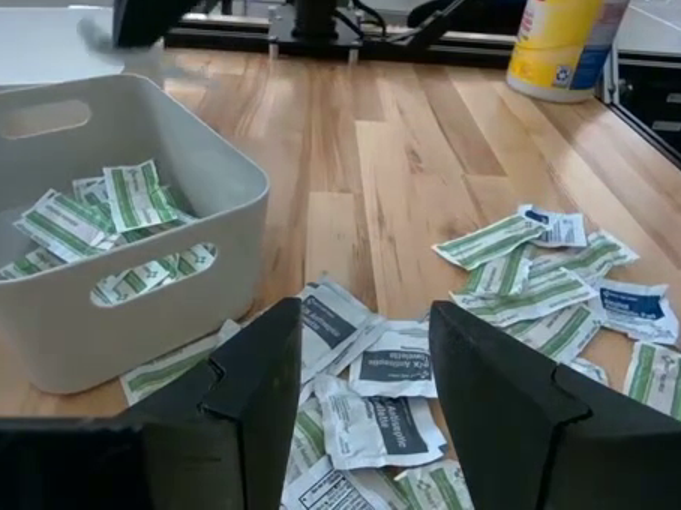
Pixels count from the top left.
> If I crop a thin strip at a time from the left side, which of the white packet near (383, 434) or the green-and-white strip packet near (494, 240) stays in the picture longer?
the green-and-white strip packet
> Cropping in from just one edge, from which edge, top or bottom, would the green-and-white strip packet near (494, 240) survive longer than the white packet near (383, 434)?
bottom
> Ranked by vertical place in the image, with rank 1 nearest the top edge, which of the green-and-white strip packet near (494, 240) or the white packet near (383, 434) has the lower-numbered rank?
the green-and-white strip packet
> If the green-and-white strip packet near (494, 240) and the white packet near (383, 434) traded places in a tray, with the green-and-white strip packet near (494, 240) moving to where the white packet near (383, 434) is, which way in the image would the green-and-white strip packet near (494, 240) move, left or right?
left
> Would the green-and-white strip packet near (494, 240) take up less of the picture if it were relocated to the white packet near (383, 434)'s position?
no
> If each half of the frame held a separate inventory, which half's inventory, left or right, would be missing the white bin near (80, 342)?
right
